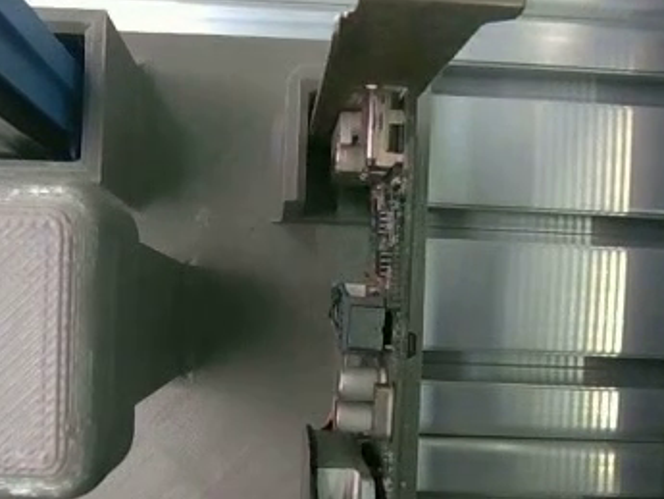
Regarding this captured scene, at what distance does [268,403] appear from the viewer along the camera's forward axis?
203 millimetres

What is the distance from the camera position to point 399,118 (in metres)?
0.133

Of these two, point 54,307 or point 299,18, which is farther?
point 299,18

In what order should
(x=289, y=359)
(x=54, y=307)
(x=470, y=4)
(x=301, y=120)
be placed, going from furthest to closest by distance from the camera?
(x=289, y=359), (x=301, y=120), (x=470, y=4), (x=54, y=307)

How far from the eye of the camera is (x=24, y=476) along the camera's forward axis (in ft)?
0.204

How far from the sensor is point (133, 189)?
0.639 feet

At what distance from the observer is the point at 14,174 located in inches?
6.52

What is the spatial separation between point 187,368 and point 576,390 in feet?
0.358

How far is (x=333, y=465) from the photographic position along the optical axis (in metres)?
0.130

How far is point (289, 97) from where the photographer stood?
0.560ft

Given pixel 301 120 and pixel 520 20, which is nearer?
pixel 301 120

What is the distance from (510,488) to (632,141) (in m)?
0.104

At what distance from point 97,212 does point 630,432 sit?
18.9 cm

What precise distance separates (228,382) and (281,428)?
0.064 feet

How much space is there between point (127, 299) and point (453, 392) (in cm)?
15.0

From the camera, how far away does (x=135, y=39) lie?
0.207m

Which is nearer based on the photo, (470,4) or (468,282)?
(470,4)

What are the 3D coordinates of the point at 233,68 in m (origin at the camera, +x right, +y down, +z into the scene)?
(-0.027, -0.048, 0.209)

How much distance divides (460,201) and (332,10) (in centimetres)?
6.4

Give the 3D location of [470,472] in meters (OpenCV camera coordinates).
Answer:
(0.039, 0.063, 0.211)

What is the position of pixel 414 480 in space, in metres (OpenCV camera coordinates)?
(0.023, 0.064, 0.205)

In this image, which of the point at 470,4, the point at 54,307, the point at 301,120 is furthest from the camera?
the point at 301,120

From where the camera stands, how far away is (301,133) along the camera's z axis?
0.167 metres
